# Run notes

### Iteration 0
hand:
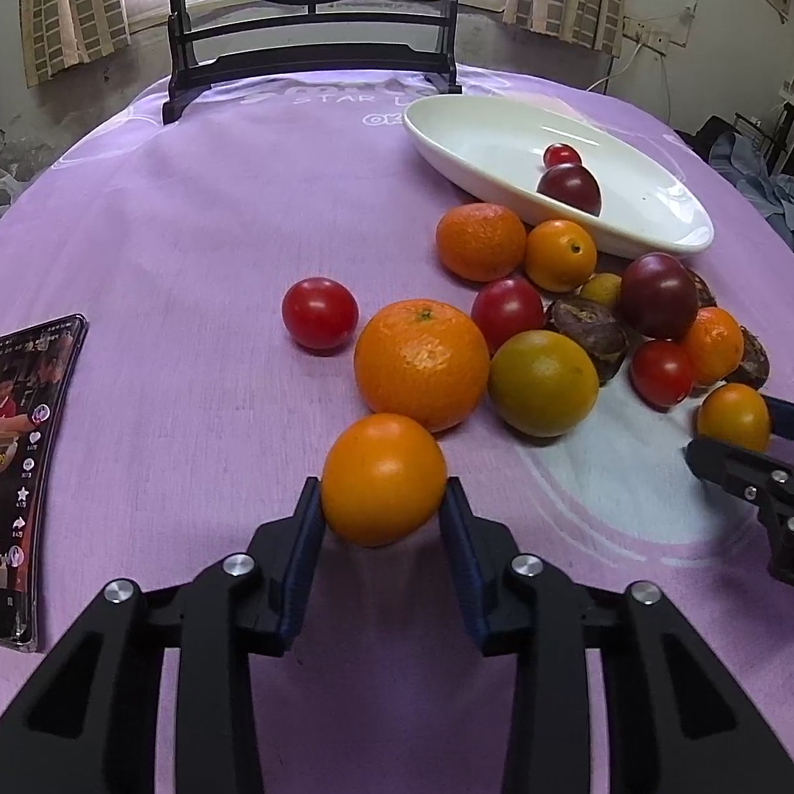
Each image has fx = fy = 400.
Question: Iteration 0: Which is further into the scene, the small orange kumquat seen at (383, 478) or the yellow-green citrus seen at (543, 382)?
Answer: the yellow-green citrus

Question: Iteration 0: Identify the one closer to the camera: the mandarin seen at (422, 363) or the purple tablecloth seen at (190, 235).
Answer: the mandarin


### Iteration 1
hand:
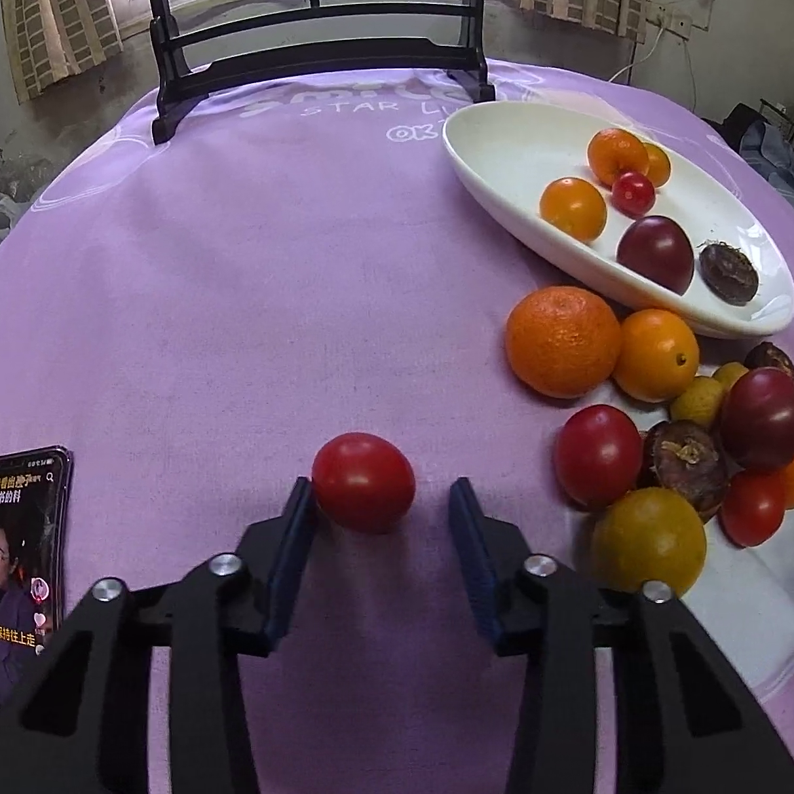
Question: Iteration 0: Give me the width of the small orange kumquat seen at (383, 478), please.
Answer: roughly 36 millimeters

